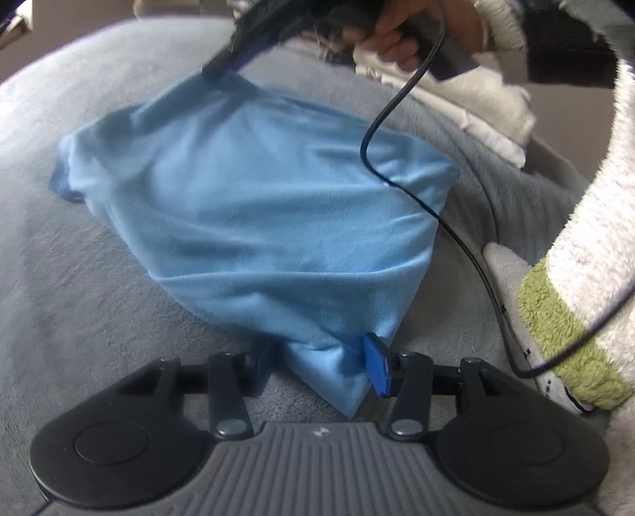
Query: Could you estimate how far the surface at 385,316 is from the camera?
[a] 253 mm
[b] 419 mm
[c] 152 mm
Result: [c] 152 mm
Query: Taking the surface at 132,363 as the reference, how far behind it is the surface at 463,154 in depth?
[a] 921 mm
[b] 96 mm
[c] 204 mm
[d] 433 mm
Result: [c] 204 mm
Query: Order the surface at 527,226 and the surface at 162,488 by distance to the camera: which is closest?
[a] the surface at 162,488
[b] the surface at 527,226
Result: [a] the surface at 162,488
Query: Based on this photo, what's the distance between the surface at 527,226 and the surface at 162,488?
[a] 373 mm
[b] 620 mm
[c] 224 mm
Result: [a] 373 mm
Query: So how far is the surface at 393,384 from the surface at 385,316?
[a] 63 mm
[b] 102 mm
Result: [a] 63 mm
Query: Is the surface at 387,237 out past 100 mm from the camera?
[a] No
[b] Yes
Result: [b] Yes
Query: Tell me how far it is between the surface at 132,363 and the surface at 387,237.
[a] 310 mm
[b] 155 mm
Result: [b] 155 mm
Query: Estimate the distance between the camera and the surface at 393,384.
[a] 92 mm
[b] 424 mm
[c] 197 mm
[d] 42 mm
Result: [a] 92 mm
